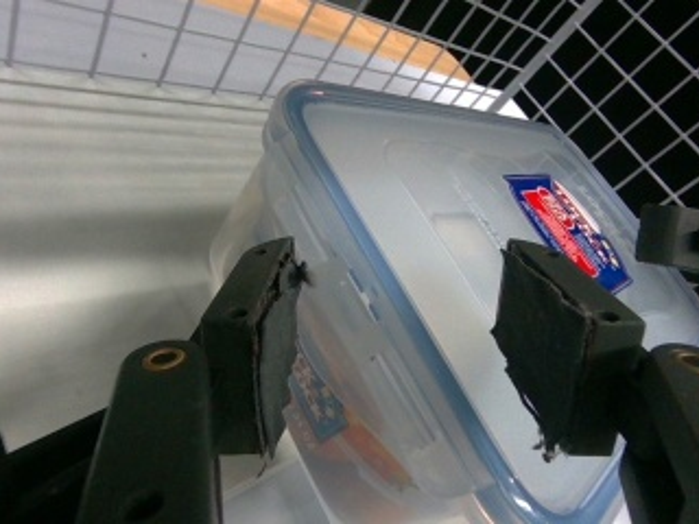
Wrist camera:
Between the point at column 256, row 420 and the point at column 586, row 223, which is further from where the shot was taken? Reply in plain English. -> In this photo, of the point at column 586, row 223 and the point at column 256, row 420, the more distant one is the point at column 586, row 223.
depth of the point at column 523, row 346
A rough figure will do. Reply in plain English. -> From where the picture was taken, the point at column 523, row 346 is about 9 cm away.
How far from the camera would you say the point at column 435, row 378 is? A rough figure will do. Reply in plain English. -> Looking through the camera, the point at column 435, row 378 is about 8 cm away.
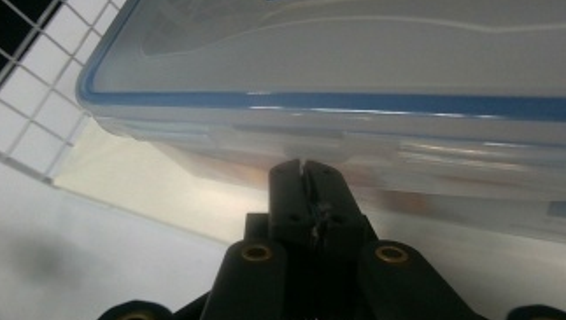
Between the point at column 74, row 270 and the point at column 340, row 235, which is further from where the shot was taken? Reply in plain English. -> In this photo, of the point at column 340, row 235 and the point at column 74, row 270, the more distant one is the point at column 74, row 270.
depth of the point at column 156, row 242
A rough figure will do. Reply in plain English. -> From where the picture was taken, the point at column 156, row 242 is about 20 cm away.
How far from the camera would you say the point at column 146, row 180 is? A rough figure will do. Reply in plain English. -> Looking through the camera, the point at column 146, row 180 is about 20 cm away.
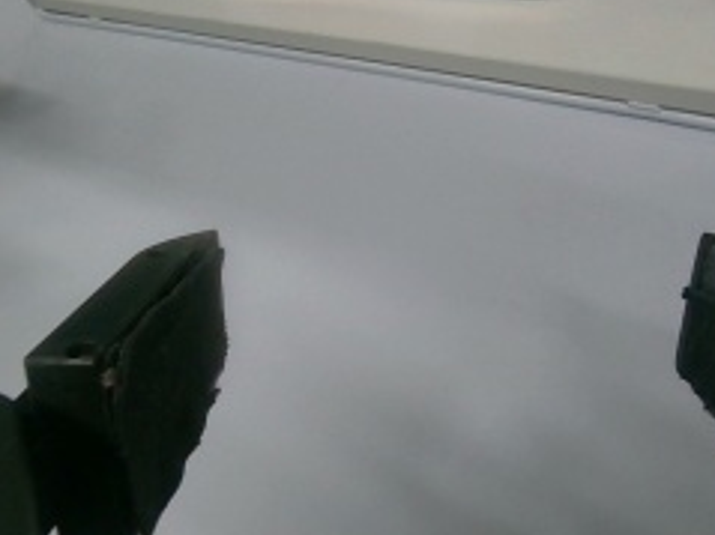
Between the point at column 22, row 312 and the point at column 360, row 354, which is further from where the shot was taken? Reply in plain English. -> In this photo, of the point at column 360, row 354 and the point at column 22, row 312, the more distant one is the point at column 22, row 312.
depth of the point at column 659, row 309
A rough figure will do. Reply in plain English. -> From where the picture was taken, the point at column 659, row 309 is about 17 cm away.
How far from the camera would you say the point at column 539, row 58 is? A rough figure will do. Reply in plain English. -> Looking through the camera, the point at column 539, row 58 is about 22 cm away.
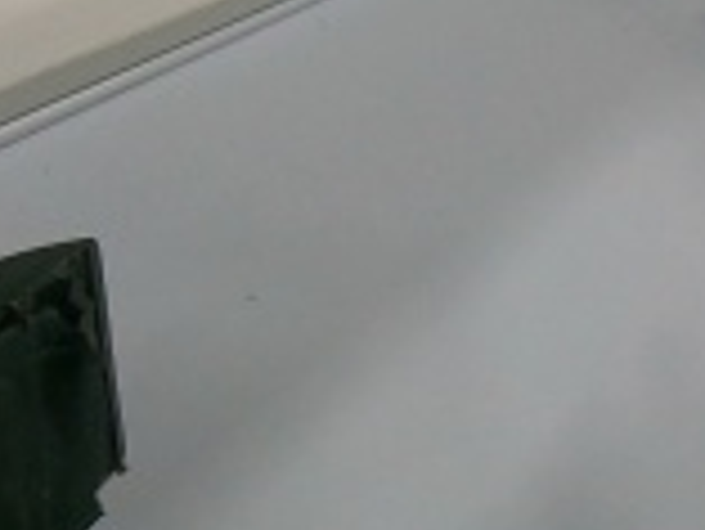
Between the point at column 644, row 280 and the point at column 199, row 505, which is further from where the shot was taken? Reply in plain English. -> In this photo, of the point at column 199, row 505 and the point at column 644, row 280, the more distant one is the point at column 644, row 280.
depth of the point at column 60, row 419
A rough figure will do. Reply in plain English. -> From where the picture was taken, the point at column 60, row 419 is about 9 cm away.
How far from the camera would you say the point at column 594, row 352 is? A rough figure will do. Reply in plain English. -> Looking through the camera, the point at column 594, row 352 is about 21 cm away.
